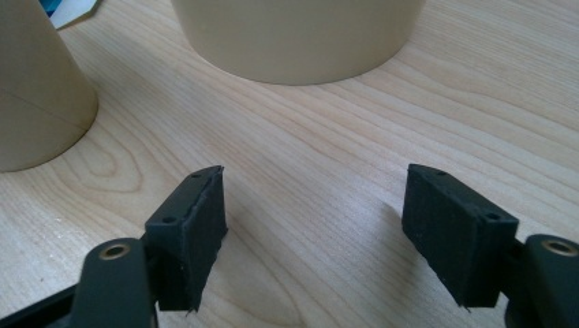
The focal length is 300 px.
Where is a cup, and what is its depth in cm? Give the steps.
Position in the image: (37, 101)
Endpoints: (49, 21), (49, 160)
Size in pixels = 160 - 21 = 139 px
Actual size ≈ 5.3 cm
Depth = focal length · actual size / size in pixels = 300 · 5.3 / 139 = 11.4 cm
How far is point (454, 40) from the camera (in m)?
0.155
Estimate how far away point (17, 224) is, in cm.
10.7
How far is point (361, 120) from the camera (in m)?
0.129
